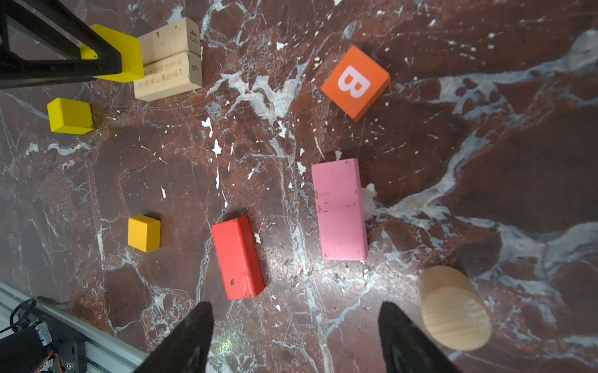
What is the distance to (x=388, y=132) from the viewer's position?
147mm

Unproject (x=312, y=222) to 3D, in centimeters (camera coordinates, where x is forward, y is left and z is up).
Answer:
(17.3, -1.0, -2.5)

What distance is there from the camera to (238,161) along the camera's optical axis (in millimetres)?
195

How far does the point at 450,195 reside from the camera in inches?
5.39

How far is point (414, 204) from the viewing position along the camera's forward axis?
14.5 cm

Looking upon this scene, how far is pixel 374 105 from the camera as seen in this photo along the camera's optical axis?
0.487ft

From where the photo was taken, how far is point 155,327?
0.845 feet

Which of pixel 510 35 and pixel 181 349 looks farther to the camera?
pixel 510 35

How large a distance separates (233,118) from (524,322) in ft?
0.740

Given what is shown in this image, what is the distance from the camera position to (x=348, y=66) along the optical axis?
0.453 ft

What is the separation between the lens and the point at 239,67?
18.6 cm

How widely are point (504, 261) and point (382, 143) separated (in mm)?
90

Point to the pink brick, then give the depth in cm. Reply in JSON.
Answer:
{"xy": [341, 209], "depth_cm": 14.7}

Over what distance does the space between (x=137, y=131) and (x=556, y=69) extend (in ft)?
1.074

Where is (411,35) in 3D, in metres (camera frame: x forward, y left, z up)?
(0.137, -0.067, 0.085)

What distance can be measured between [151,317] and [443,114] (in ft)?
1.095

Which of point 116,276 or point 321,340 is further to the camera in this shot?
point 116,276

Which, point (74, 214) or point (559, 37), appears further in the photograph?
point (74, 214)
